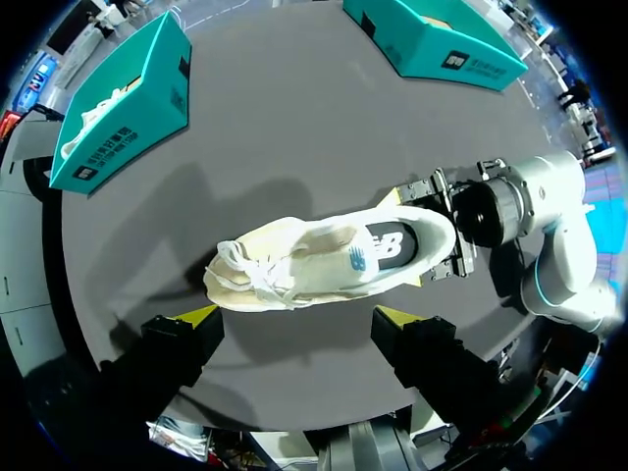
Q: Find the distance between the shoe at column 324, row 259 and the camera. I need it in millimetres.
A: Close to 185 mm.
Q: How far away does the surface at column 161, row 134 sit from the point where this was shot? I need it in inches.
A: The surface at column 161, row 134 sits about 11 in away.
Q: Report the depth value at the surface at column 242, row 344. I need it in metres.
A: 0.28 m or so.
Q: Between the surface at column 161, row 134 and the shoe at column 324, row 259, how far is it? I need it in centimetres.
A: roughly 35 cm
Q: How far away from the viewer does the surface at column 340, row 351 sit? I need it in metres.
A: Estimated at 0.27 m.
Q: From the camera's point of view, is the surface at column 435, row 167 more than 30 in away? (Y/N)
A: N
